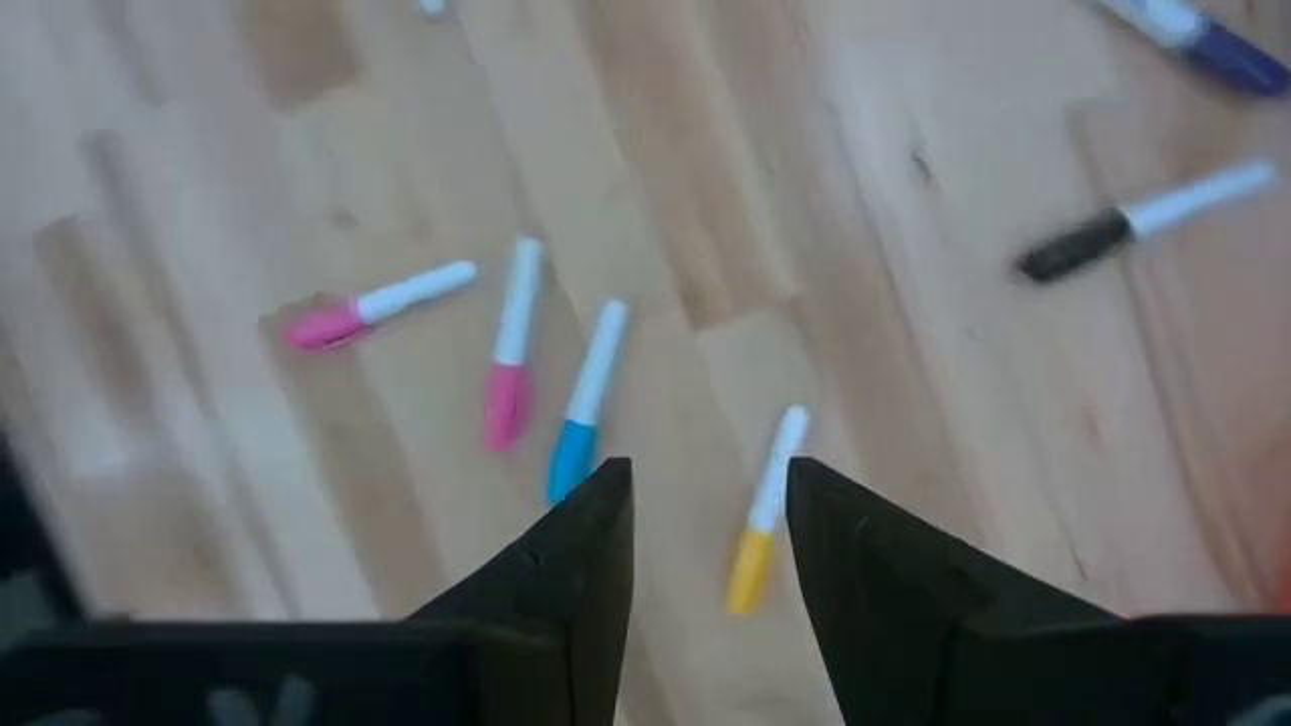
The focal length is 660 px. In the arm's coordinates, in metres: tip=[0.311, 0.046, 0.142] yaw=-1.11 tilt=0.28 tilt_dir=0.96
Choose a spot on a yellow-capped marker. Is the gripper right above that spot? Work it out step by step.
Yellow-capped marker: pixel (763, 513)
Spot straight below the gripper: (728, 370)
Offset right in the picture ≈ 0.014 m
Offset up in the picture ≈ -0.056 m
Picture right, in the arm's axes = (cos(yaw), sin(yaw)) = (cos(-1.11), sin(-1.11)) = (0.445, -0.896)
Picture up, in the arm's axes = (-sin(yaw), cos(yaw)) = (0.896, 0.445)
Move = offset right × picture right + offset up × picture up = 0.014 × (0.445, -0.896) + (-0.056) × (0.896, 0.445) = (-0.044, -0.037) m
Target = tip + move = (0.311, 0.046) + (-0.044, -0.037) = (0.267, 0.009) m
Distance to move = √((-0.044)² + (-0.037)²) = 0.057 m
Lined up (within 0.02 m)? 0.057 ≥ 0.02, so no
